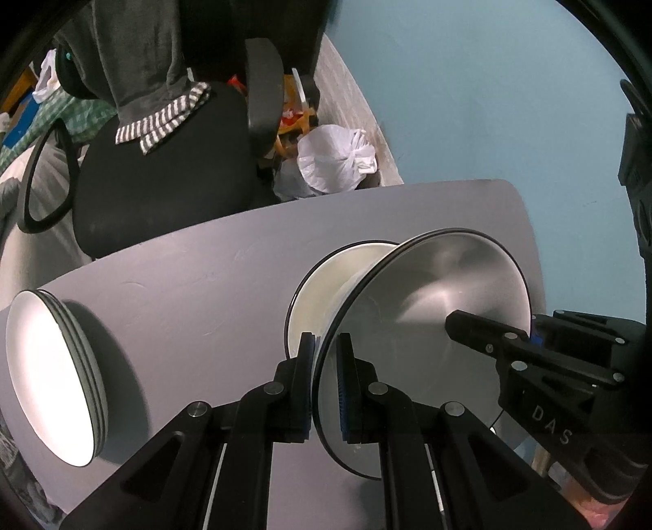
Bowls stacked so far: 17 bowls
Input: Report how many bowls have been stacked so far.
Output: 17 bowls
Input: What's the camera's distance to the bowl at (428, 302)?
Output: 139 mm.
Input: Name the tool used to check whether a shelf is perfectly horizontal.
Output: A spirit level
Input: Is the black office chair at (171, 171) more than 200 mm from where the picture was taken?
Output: Yes.
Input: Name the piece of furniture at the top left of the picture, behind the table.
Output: It is a black chair with armrests.
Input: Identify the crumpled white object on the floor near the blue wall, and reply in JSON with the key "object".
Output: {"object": "bag"}
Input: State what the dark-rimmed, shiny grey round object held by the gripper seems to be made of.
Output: It seems to be made of metal.
